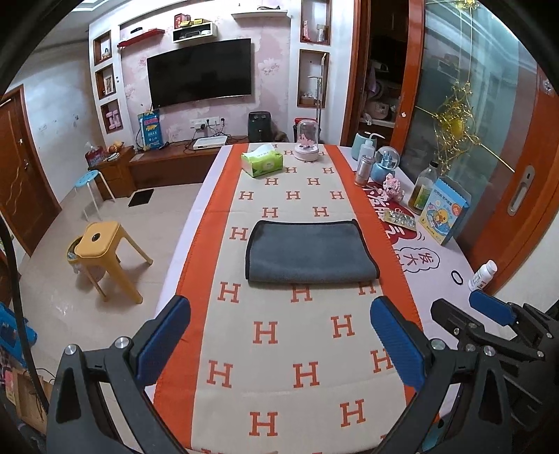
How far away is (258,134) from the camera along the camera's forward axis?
1875 mm

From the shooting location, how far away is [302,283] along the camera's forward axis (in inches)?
17.43

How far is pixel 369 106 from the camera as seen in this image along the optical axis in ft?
4.824

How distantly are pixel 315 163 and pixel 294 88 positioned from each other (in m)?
1.421

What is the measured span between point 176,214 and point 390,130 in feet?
6.848

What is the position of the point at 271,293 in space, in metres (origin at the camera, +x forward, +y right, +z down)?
(0.433, -0.012, 0.118)

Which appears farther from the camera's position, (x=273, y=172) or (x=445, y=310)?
(x=273, y=172)

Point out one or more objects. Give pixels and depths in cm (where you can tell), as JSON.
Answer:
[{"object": "orange-and-cream H-patterned cloth", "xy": [280, 349], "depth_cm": 34.9}, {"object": "hair tie", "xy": [457, 278]}, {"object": "grey towel", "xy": [309, 253], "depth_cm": 50.3}, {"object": "glass dome ornament", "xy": [307, 141]}, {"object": "white pill bottle", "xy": [483, 275]}, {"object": "yellow stool", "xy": [105, 251], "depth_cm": 88.4}]

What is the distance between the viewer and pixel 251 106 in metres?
1.912

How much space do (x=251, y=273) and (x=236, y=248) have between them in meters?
0.109

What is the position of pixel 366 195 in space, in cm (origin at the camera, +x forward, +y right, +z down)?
(70.6, 31.4, -14.7)

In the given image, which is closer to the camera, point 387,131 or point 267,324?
point 267,324

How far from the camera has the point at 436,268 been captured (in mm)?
478

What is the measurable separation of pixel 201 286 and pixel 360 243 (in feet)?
1.295

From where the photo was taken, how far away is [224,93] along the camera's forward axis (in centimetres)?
174.0

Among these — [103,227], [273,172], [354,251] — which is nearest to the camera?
[354,251]

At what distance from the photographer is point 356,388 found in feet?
0.954

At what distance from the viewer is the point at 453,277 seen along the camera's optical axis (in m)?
0.454
